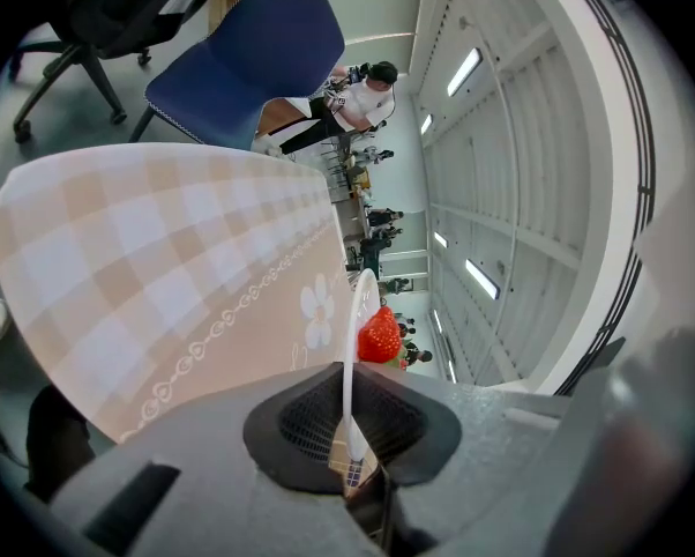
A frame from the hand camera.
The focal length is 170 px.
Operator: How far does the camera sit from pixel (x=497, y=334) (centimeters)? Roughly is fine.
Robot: That's 247cm.
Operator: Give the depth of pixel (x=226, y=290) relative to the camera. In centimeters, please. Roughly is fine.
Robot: Roughly 17cm.
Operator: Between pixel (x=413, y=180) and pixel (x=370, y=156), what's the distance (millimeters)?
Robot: Approximately 1466mm.
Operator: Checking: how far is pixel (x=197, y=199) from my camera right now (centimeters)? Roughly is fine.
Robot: Roughly 14cm from the viewpoint.
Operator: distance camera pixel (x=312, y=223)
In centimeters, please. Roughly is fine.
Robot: The depth is 41cm.
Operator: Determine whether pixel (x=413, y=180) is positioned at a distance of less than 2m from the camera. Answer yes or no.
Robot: No
